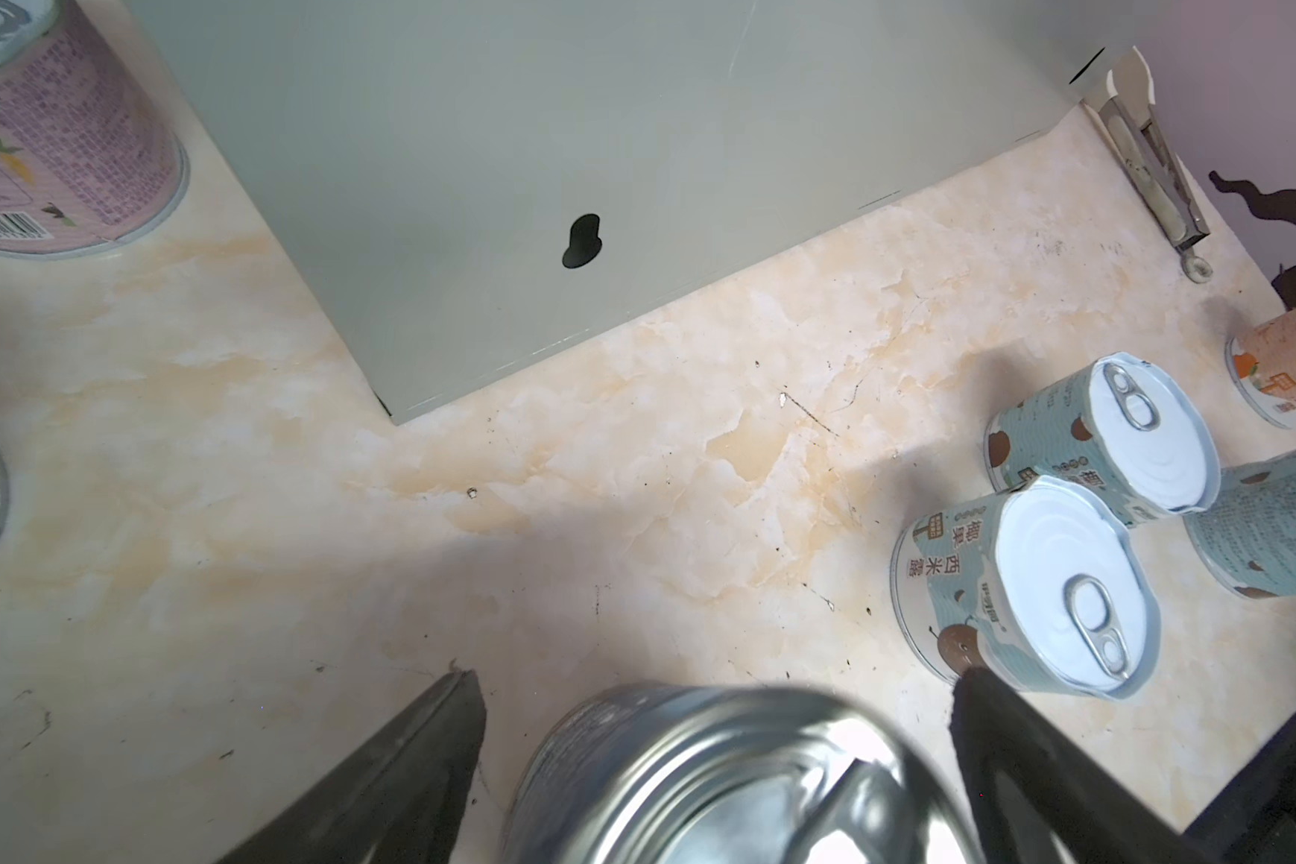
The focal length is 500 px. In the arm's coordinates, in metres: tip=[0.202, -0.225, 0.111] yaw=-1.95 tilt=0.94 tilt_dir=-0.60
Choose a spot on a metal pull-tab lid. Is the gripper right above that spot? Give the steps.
Metal pull-tab lid: pixel (1084, 592)
Spot straight below the gripper: (627, 689)
Error right in the image ≈ 0.159 m
Error up in the image ≈ 0.029 m
Image right, in the arm's axes = (cos(yaw), sin(yaw)) = (cos(-1.95), sin(-1.95)) = (-0.370, -0.929)
Image up, in the arm's axes = (-sin(yaw), cos(yaw)) = (0.929, -0.370)
Move = error right * image right + error up * image up = 0.159 * (-0.370, -0.929) + 0.029 * (0.929, -0.370) = (-0.032, -0.158) m
Target = tip + move = (0.202, -0.225) + (-0.032, -0.158) = (0.170, -0.383) m
Length of the move = sqrt((-0.032)^2 + (-0.158)^2) = 0.161 m
Lined up (within 0.02 m)? 0.161 >= 0.02, so no
